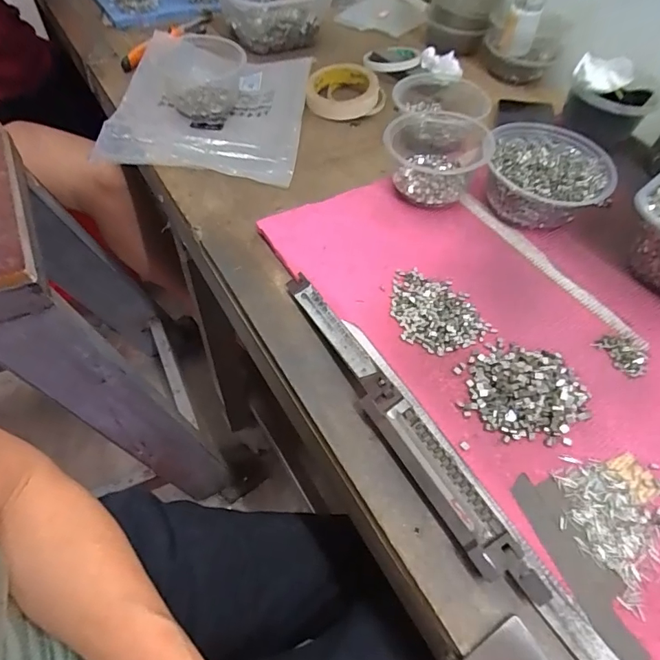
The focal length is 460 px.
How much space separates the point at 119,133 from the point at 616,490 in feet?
2.08

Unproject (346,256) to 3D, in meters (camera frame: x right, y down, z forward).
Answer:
(0.017, -0.073, 0.461)

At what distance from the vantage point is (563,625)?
0.965 ft

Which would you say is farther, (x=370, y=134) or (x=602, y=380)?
(x=370, y=134)

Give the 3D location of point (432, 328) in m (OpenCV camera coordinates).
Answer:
(0.091, -0.001, 0.410)

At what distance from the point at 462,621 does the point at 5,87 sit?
1.10 metres

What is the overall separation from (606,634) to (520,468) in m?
0.11

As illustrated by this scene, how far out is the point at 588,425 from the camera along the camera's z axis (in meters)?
0.37

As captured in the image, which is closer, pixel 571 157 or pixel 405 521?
pixel 405 521

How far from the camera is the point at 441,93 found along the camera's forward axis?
0.64 meters

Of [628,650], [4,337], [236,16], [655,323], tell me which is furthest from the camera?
[236,16]

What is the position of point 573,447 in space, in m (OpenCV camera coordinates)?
(0.189, 0.091, 0.360)

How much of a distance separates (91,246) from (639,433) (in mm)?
848

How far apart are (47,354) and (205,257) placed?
0.901 ft

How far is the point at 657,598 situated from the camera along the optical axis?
0.30 metres

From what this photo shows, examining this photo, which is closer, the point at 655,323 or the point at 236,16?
the point at 655,323

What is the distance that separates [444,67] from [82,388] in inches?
27.44

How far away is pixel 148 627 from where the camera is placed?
0.29 meters

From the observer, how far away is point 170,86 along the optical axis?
59.8cm

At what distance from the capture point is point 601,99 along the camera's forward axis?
55.8 cm

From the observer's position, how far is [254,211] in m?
0.50

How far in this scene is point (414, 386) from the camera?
1.258 feet

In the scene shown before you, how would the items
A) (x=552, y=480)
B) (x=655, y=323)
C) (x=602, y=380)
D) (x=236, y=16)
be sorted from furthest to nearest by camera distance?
(x=236, y=16) → (x=655, y=323) → (x=602, y=380) → (x=552, y=480)
